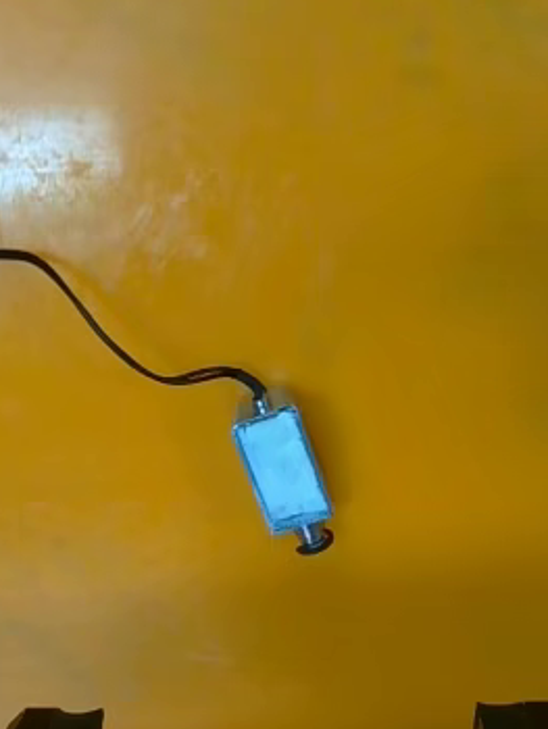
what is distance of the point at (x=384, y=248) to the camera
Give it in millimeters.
Its depth is about 135 mm.
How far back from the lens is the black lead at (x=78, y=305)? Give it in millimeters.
It's roughly 138 mm from the lens.
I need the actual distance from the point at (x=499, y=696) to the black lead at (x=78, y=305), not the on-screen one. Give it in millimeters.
It comes to 105 mm.
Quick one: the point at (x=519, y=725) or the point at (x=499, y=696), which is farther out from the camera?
I'd go with the point at (x=499, y=696).
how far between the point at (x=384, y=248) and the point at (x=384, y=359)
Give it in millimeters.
The distance is about 19 mm.
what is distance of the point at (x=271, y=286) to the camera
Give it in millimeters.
Around 137 mm.
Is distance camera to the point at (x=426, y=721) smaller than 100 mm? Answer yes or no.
No
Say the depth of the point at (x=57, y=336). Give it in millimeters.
About 139 mm from the camera.
